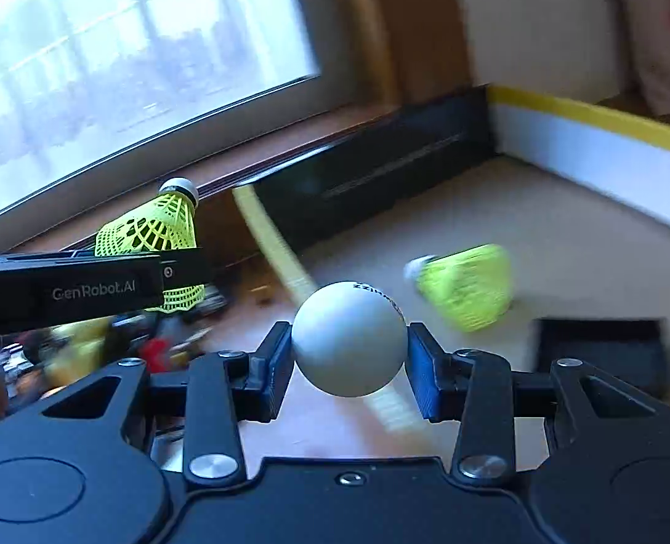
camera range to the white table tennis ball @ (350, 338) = 12 cm.
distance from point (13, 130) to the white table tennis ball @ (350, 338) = 55 cm.
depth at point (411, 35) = 44 cm.
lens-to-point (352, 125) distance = 48 cm.
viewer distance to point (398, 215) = 49 cm.
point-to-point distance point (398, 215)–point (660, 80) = 46 cm.
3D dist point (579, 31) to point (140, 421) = 71 cm.
